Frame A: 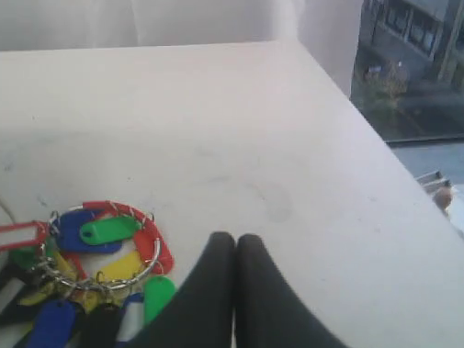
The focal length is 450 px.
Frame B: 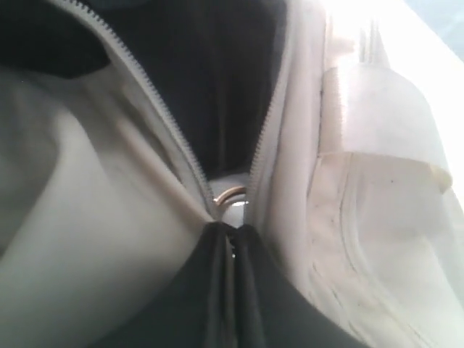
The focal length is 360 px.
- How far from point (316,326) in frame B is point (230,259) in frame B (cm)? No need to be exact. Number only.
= 4
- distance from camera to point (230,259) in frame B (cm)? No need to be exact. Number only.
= 11
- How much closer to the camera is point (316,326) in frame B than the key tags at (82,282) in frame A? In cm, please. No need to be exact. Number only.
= 25
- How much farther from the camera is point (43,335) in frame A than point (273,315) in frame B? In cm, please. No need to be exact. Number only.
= 22
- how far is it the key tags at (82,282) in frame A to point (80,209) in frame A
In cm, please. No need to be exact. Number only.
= 8
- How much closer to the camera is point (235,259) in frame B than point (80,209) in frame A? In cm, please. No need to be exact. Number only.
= 28
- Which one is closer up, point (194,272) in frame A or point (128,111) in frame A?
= point (194,272) in frame A
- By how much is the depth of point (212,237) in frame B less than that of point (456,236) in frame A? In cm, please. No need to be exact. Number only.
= 28
